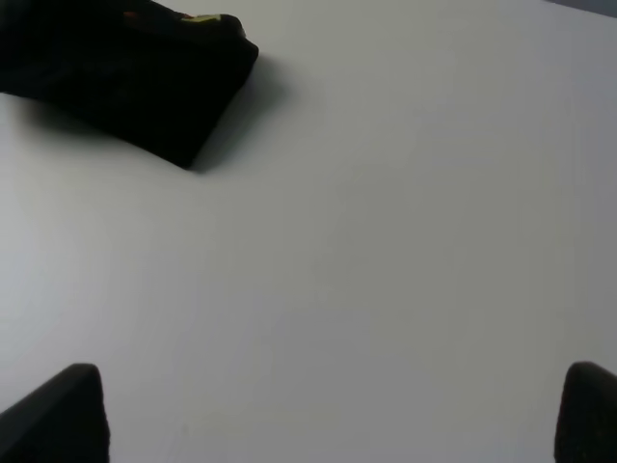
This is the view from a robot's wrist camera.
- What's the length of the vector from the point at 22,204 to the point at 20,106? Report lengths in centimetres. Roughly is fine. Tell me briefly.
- They're about 11cm apart.
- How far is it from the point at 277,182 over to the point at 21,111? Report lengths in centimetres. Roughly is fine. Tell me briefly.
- Straight line: 24cm.
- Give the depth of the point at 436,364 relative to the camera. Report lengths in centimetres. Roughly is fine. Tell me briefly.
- Roughly 38cm.
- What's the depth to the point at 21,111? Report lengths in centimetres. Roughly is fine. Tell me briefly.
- The depth is 51cm.
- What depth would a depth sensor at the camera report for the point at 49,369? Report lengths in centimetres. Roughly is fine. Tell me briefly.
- Looks like 38cm.
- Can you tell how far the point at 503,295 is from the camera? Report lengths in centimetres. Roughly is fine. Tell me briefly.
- Approximately 40cm.
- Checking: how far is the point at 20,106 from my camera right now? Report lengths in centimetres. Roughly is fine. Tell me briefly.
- 51cm from the camera.
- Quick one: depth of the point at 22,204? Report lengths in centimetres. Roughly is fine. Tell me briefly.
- Looks like 46cm.
